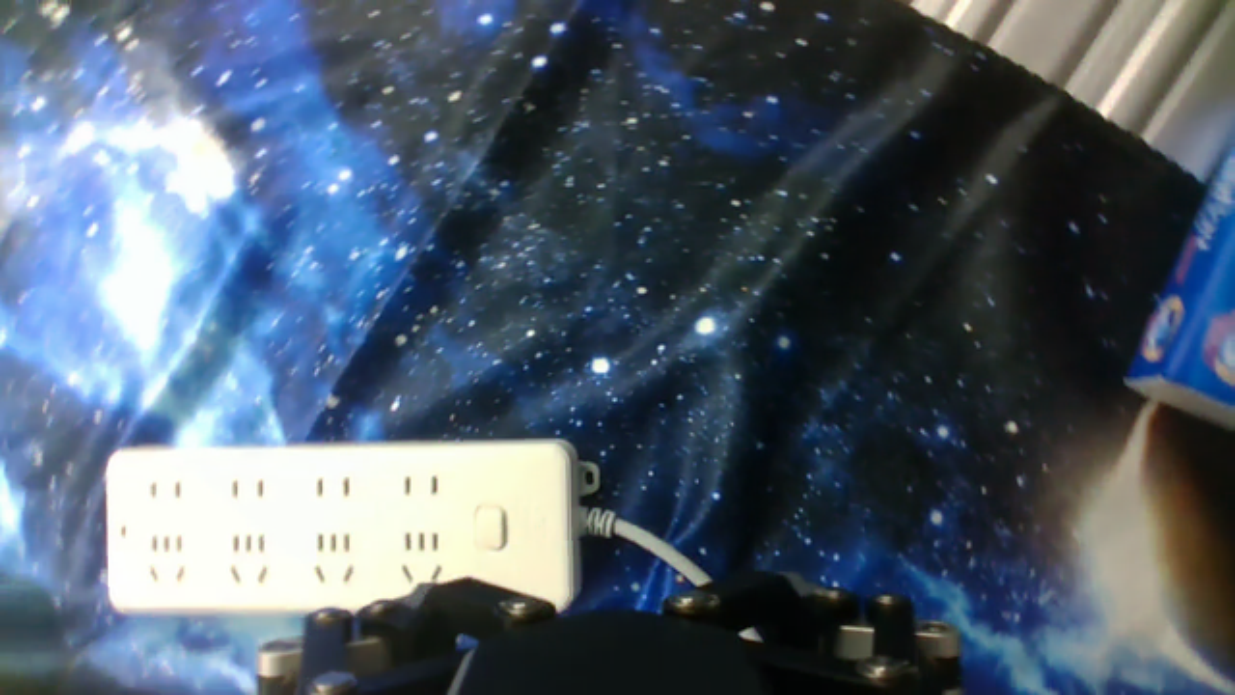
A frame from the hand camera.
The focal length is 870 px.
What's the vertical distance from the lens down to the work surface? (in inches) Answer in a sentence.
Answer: The camera is at 16.3 in.
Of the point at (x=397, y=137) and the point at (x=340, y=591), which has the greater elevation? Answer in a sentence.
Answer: It's the point at (x=340, y=591).
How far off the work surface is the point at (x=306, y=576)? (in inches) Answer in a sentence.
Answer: It's 1.0 in up.
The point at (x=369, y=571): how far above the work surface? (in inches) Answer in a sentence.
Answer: It's 1.0 in up.
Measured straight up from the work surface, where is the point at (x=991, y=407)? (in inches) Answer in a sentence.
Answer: It's 0.0 in up.
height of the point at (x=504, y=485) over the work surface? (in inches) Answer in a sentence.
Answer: Its height is 1.0 in.
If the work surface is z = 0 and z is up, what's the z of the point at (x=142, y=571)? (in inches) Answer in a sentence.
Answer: Its height is 1.1 in.
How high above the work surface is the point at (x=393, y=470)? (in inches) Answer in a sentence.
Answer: Its height is 1.0 in.
